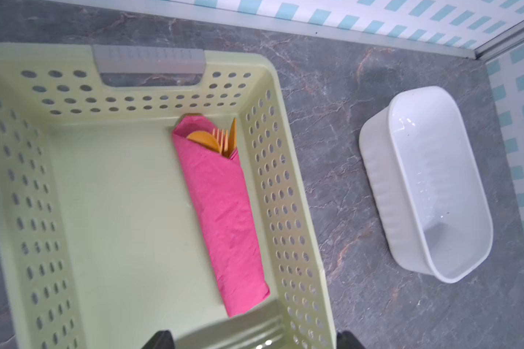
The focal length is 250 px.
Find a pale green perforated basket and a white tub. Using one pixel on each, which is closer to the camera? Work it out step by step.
Pale green perforated basket: at (12, 192), depth ~ 14.8 cm
White tub: at (390, 207), depth ~ 33.9 cm
Compare the depths: 14.8 < 33.9
Closer to the camera: pale green perforated basket
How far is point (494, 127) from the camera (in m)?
0.542
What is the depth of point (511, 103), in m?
0.562
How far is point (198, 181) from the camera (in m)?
0.247
